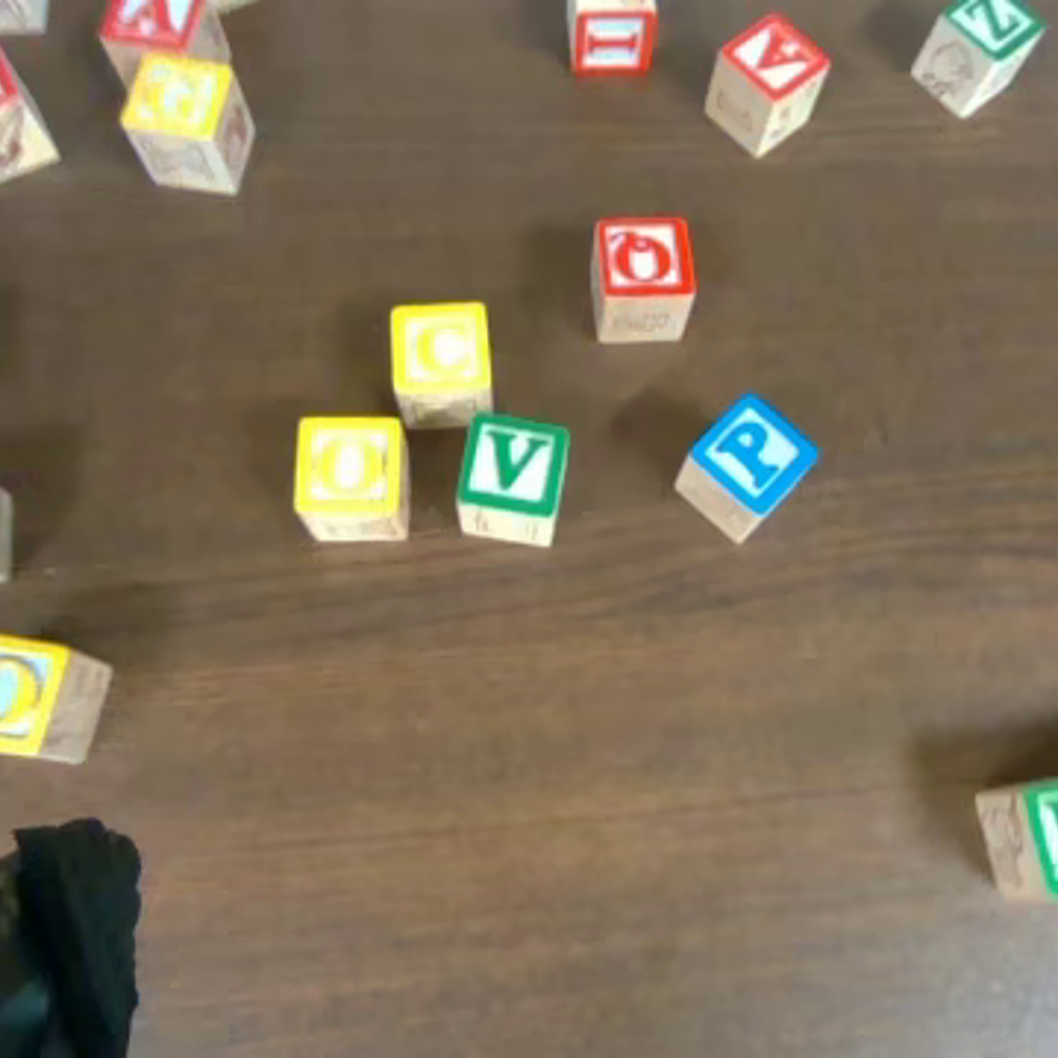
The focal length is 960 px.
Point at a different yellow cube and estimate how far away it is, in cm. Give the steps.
Pixel: (22, 695)
Edges: (9, 752), (28, 642)
Apparent size = √((28 - 9)² + (752 - 642)²) = 112 px
Real size ≈ 2.9 cm
Distance = focal length × real size / apparent size = 960 × 2.9 / 112 = 24.9 cm
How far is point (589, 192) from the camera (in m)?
0.36
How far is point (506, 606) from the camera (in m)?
0.30
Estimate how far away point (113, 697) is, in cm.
28.6
